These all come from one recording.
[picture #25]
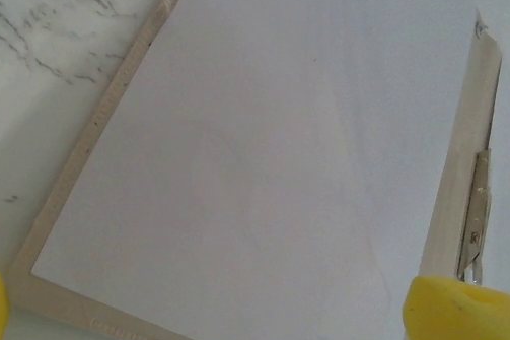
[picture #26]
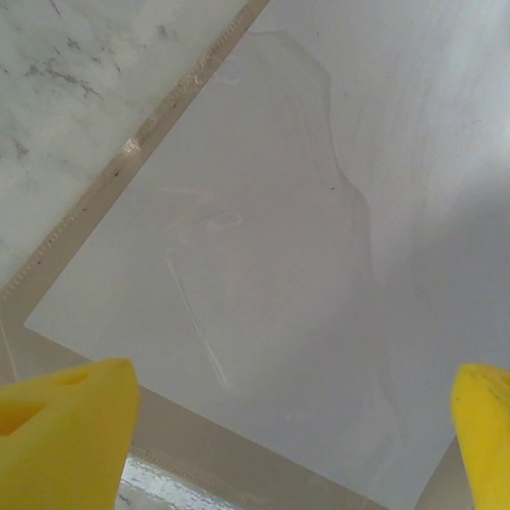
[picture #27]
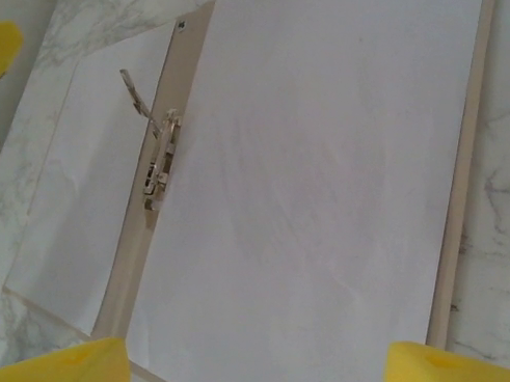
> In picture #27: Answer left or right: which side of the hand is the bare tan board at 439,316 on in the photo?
Right
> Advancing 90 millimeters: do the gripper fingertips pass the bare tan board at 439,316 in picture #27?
Yep
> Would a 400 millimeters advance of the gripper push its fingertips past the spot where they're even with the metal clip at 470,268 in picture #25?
Yep
